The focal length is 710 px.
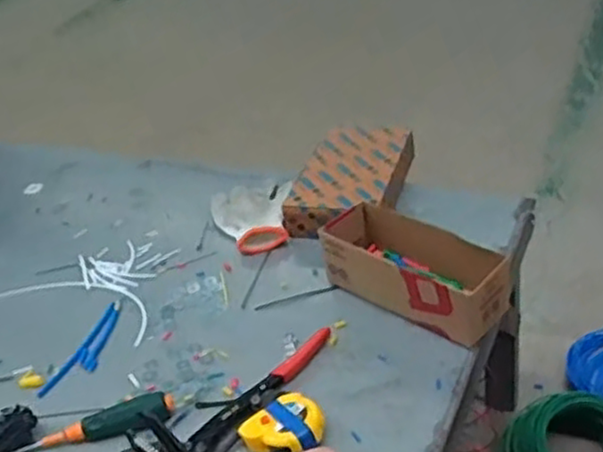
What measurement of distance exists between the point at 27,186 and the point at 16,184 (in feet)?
0.080

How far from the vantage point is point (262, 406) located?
761 mm

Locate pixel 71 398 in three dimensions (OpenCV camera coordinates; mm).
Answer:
(-258, 200, 855)

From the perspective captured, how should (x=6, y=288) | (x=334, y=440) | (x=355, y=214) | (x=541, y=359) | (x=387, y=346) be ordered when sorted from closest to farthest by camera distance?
1. (x=334, y=440)
2. (x=387, y=346)
3. (x=355, y=214)
4. (x=6, y=288)
5. (x=541, y=359)

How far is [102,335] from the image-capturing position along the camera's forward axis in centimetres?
93.4

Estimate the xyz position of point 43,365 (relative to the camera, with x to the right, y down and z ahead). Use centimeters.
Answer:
(-30.8, 17.2, 91.6)

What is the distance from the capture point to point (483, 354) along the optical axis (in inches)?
32.37

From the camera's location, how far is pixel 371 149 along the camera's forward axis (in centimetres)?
110.3

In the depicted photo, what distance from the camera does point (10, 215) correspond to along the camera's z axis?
122.7 centimetres

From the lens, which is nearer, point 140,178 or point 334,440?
point 334,440

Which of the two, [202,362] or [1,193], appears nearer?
[202,362]

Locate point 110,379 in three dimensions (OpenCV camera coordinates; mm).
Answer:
(-219, 182, 869)

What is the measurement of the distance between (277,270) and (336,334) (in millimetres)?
164

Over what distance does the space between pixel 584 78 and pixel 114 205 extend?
187.5 centimetres

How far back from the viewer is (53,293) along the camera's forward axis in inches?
40.52

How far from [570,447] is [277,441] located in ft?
2.129

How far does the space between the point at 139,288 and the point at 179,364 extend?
0.176m

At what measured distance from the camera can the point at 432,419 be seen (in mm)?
719

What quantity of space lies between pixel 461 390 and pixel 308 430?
176 millimetres

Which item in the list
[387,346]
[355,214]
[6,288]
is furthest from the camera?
[6,288]

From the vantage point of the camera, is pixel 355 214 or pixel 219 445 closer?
pixel 219 445

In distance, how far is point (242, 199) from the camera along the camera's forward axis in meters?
1.117

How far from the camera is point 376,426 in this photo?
729 mm
